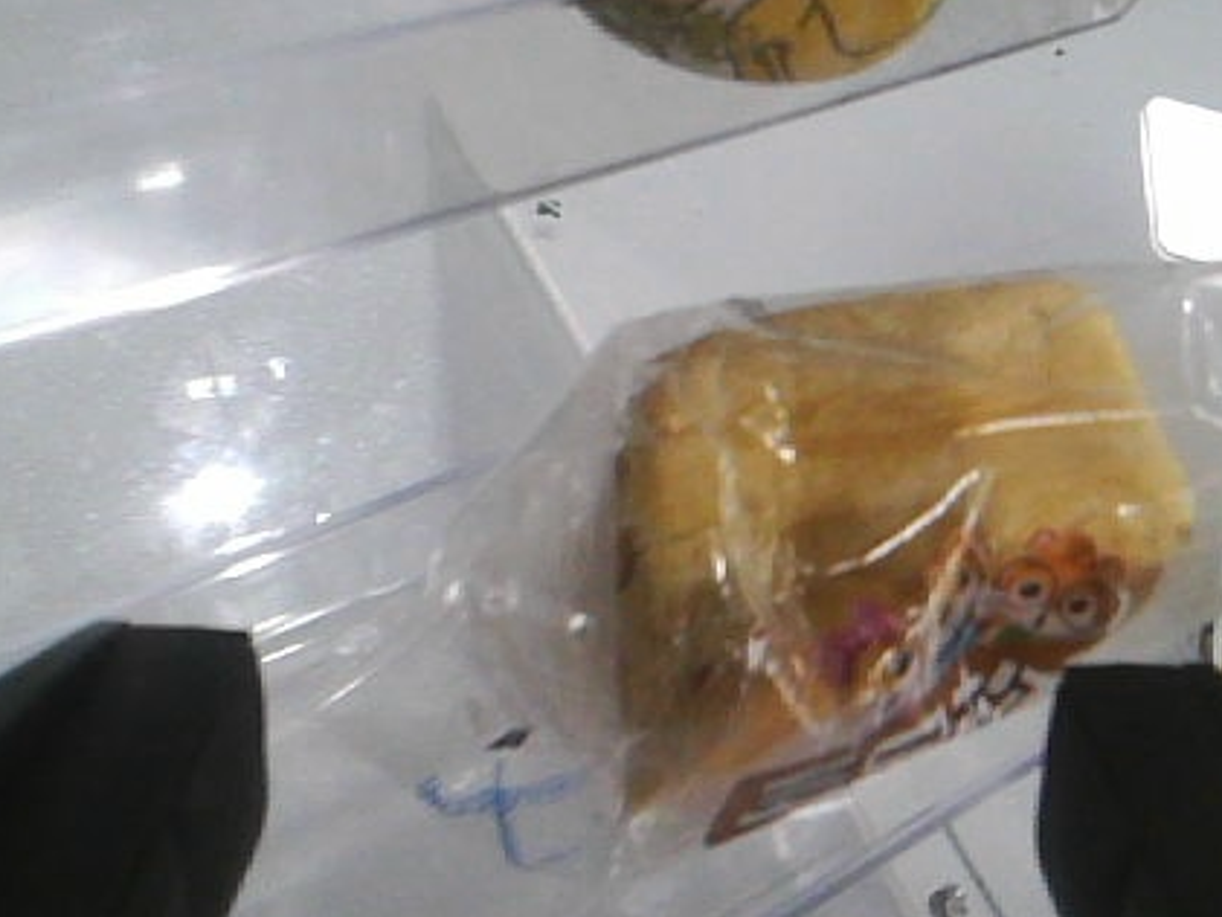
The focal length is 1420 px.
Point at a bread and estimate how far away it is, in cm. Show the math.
Location: (849, 471)
Edges: (620, 588), (1173, 455)
Span in pixels = √((1173 − 620)² + (588 − 455)²) = 569 px
Physical span ≈ 7.0 cm
Depth = focal length × physical span ÷ span in pixels = 1420 × 7.0 ÷ 569 = 17.5 cm
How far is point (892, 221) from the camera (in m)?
0.444
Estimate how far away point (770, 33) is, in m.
0.165
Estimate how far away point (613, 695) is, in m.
0.164
